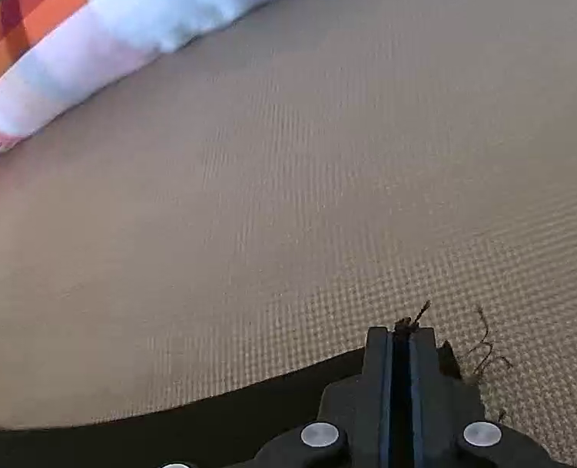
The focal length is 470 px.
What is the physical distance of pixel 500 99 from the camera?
0.219 metres

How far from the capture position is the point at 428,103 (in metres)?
0.239

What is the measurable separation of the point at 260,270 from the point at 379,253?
0.059 m

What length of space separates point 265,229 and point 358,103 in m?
0.092

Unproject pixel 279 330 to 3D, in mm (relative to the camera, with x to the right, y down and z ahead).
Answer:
(-5, 42, 203)

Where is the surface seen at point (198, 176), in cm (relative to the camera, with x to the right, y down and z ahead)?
(-5.6, -3.4, 28.9)

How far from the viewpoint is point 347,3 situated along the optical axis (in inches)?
13.26

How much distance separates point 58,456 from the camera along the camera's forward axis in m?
0.218

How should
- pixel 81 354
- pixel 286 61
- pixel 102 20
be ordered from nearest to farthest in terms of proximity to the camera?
pixel 81 354
pixel 286 61
pixel 102 20

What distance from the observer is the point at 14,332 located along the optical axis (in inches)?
11.73

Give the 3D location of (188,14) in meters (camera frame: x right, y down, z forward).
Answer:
(-0.096, -0.187, 0.378)

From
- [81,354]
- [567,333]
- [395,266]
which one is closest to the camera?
[567,333]

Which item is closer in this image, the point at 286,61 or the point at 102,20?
the point at 286,61

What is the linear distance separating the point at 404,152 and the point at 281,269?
0.273ft

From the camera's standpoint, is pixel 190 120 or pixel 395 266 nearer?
pixel 395 266

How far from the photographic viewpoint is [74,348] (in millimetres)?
259

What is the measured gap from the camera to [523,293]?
6.41 inches

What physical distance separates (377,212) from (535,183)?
7.3 cm

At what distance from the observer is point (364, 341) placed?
0.184 meters

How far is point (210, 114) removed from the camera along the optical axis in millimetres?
323

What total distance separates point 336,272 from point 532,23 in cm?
19.7

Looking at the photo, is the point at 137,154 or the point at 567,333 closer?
the point at 567,333

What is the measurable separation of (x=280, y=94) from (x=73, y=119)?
0.863 feet
